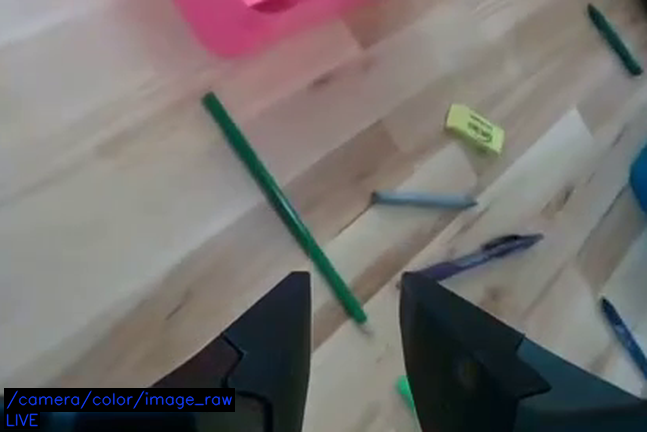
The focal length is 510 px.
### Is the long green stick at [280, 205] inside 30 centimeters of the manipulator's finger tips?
Yes

